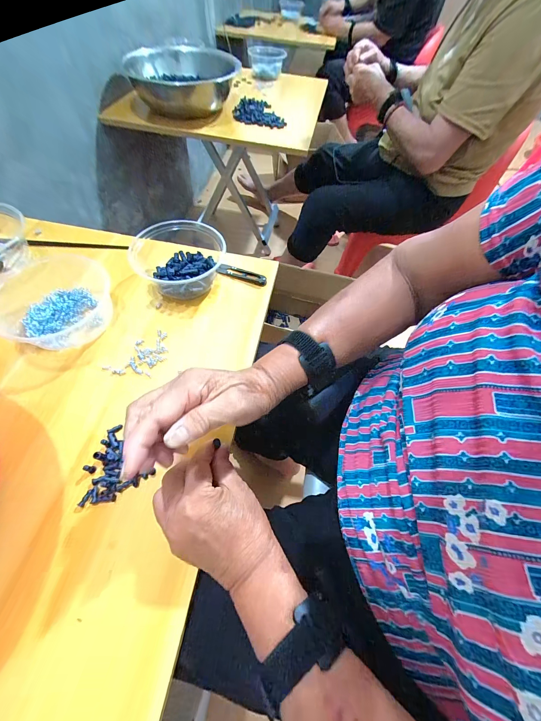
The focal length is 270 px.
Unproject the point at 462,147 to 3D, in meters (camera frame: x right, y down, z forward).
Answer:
(0.477, -0.529, 0.664)

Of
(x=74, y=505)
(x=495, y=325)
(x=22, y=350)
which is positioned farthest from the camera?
(x=22, y=350)

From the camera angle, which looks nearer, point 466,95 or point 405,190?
point 466,95

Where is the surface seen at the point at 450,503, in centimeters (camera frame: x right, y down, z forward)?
(10.9, 8.7, 16.2)

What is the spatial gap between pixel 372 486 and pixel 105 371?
1.121 feet

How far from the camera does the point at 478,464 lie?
0.524ft

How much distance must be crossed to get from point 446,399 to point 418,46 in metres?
2.018

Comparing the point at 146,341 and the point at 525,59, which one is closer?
the point at 146,341

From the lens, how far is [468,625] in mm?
141

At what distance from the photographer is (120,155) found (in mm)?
792

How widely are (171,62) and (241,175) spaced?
578 mm

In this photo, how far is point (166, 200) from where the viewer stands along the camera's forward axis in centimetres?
107.0

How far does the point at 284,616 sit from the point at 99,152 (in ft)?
3.462

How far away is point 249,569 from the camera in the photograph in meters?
0.218

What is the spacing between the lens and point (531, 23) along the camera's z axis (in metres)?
0.510

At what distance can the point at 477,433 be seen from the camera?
6.44 inches

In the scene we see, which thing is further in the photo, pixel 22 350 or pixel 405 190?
pixel 405 190

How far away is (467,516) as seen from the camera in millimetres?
157

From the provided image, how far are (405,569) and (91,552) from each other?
0.283 m

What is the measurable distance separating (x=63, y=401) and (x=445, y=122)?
3.174 feet

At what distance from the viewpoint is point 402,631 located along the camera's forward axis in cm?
21.0

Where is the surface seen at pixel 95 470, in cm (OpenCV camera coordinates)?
(-19.1, 12.0, 29.2)

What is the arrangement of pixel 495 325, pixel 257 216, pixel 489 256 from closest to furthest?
1. pixel 495 325
2. pixel 489 256
3. pixel 257 216
